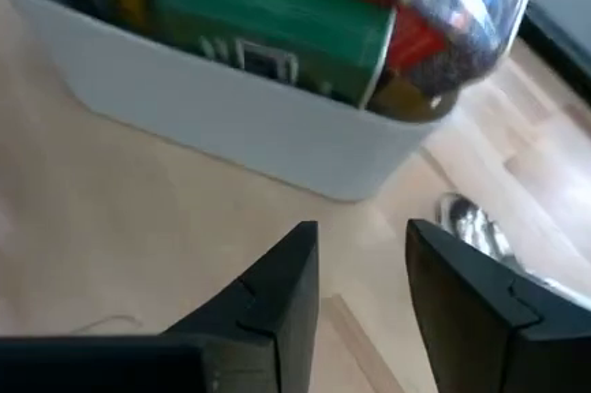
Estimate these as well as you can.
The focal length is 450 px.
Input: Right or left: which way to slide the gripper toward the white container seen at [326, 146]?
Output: Left.
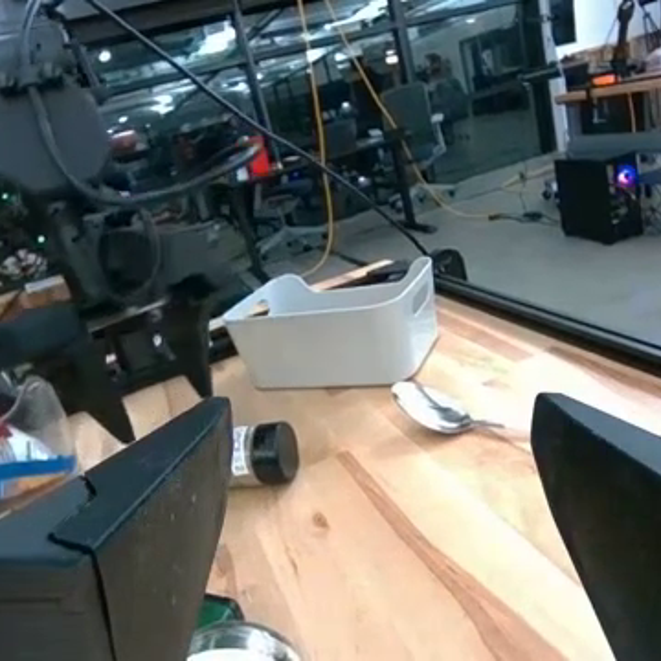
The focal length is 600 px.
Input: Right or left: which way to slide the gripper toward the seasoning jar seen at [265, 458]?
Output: Left.
